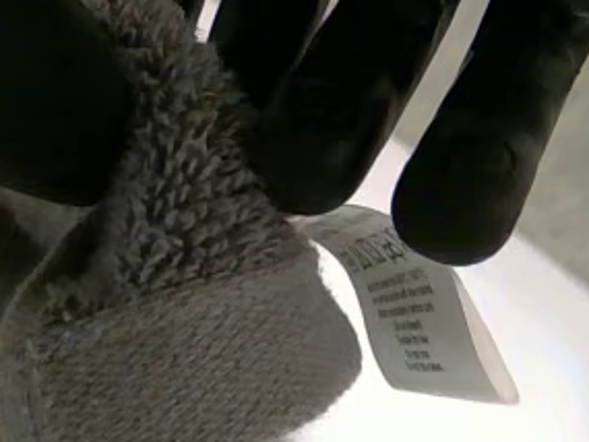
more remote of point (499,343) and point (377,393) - point (499,343)
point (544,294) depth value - 60.3 cm
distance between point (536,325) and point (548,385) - 8.2 cm
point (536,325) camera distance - 53.1 cm
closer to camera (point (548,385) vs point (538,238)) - point (548,385)
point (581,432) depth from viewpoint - 42.8 cm
